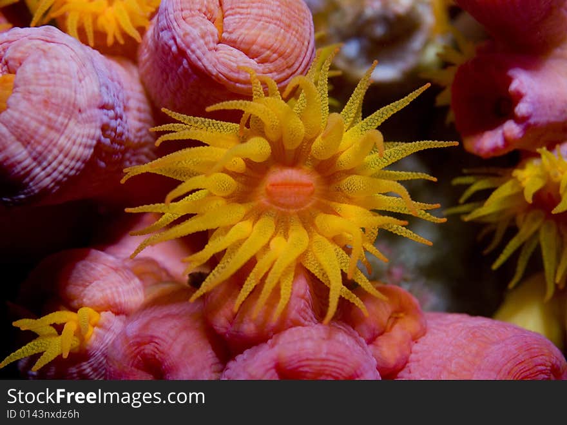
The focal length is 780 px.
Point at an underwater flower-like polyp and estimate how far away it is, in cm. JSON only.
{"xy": [288, 188], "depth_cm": 6.2}
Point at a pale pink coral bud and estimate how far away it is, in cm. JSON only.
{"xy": [307, 356], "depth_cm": 5.9}
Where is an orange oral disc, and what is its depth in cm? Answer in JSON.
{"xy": [290, 188], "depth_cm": 6.2}
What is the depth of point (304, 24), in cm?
6.5
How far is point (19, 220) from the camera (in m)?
0.071
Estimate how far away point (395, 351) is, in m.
0.067
